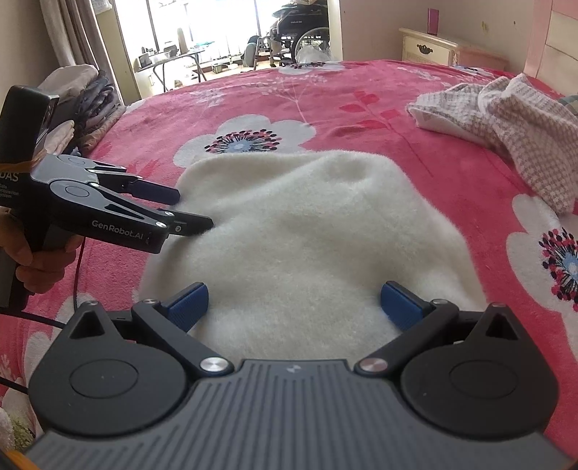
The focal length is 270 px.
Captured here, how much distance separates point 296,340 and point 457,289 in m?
0.088

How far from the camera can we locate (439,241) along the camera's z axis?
0.497 feet

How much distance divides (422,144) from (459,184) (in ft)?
0.328

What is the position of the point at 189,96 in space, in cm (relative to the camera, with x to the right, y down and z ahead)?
(-27.2, -37.5, 63.6)

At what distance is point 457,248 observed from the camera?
145 mm

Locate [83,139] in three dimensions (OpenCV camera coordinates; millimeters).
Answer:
(-506, -228, 494)

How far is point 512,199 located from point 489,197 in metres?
0.042

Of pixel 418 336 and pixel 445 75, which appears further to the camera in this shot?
pixel 445 75

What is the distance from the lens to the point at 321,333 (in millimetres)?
118

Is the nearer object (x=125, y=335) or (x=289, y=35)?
(x=125, y=335)

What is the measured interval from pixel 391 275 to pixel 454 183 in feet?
0.797

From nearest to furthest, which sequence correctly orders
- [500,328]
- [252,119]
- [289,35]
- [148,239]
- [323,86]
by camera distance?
[500,328]
[148,239]
[252,119]
[323,86]
[289,35]

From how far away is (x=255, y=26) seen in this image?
246.1 cm

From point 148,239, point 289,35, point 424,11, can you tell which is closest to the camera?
point 148,239

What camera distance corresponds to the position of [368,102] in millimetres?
500

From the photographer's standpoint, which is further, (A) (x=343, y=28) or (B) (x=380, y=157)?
(A) (x=343, y=28)

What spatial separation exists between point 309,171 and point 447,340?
0.184m

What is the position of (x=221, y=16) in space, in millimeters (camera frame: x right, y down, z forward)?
(-792, -2507, 2301)

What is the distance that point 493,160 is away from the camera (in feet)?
1.066

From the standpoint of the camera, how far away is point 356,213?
0.598 ft

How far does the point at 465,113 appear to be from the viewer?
0.367 m

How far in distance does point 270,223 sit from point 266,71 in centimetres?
70.3

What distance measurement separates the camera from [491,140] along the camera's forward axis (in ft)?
1.107
